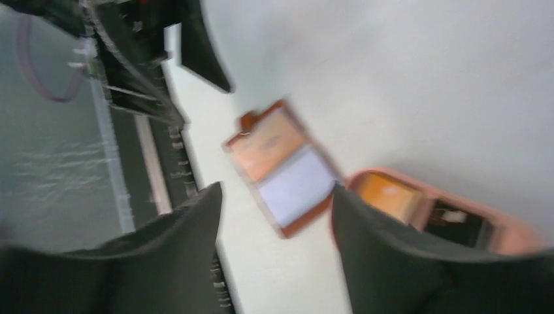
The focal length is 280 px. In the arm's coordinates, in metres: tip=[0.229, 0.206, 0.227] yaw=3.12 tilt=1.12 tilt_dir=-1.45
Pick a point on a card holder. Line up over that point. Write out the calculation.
Card holder: pixel (283, 165)
Where the gripper would land: (324, 204)
Offset right in the picture ≈ -0.050 m
Offset up in the picture ≈ 0.050 m
Picture right, in the arm's axes = (cos(yaw), sin(yaw)) = (cos(3.12), sin(3.12)) = (-1.000, 0.022)
Picture up, in the arm's axes = (-sin(yaw), cos(yaw)) = (-0.022, -1.000)
Move = offset right × picture right + offset up × picture up = -0.050 × (-1.000, 0.022) + 0.050 × (-0.022, -1.000) = (0.049, -0.051) m
Goal = tip + move = (0.229, 0.206) + (0.049, -0.051) = (0.278, 0.155) m
Length of the move = √(0.049² + (-0.051)²) = 0.071 m
Lined up before moving (within 0.02 m)? 0.071 ≥ 0.02, so no
